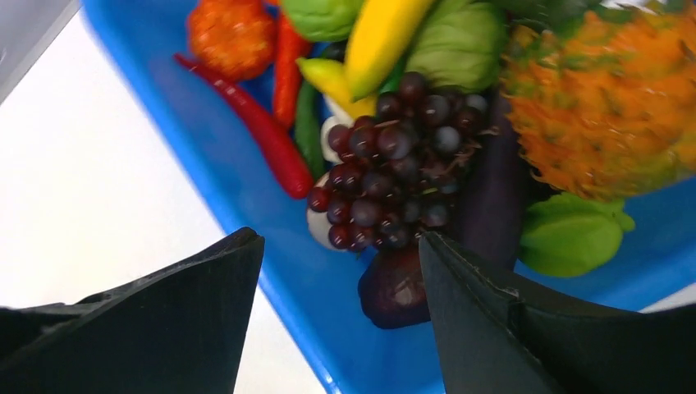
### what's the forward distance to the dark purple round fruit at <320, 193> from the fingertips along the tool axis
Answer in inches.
3.4 in ahead.

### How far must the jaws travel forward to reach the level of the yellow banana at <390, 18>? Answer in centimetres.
That'd be 13.6 cm.

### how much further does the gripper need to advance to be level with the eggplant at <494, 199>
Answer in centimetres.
Looks like 6.6 cm.

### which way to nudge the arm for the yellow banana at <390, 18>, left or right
Should be right.

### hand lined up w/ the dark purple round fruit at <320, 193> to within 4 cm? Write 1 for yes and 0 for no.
0

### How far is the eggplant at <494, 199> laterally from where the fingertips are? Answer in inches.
From here, 4.0 in to the right.

